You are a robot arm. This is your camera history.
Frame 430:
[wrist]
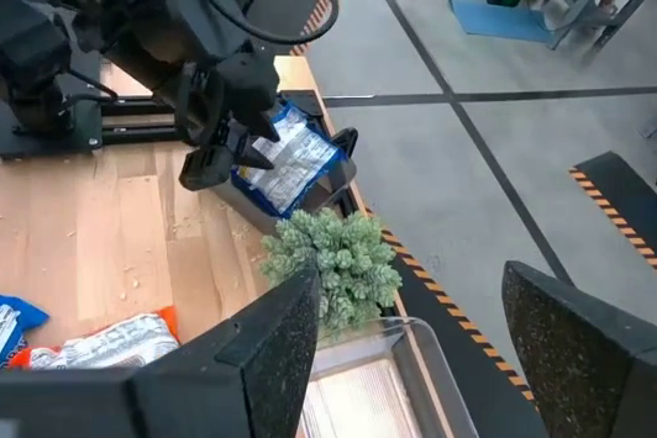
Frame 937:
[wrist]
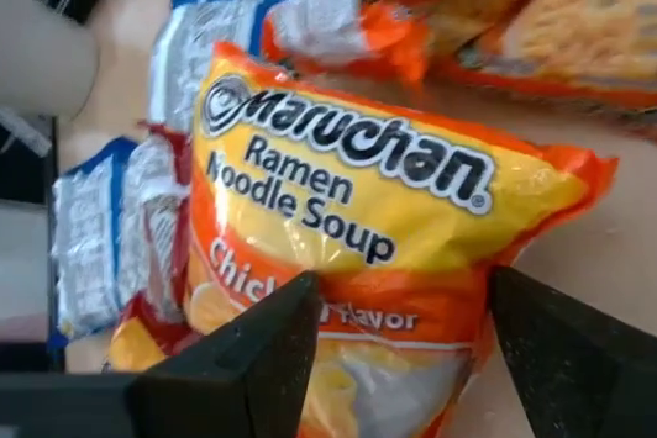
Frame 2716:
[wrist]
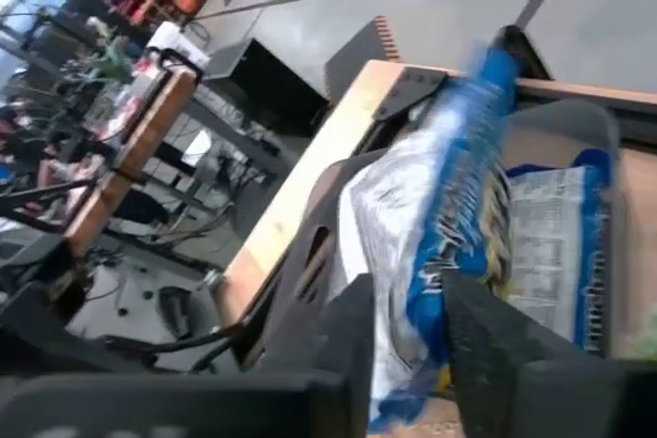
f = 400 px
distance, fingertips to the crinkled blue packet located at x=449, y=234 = 0.019 m
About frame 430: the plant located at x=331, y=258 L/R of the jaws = left
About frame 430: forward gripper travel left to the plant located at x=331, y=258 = 0.268 m
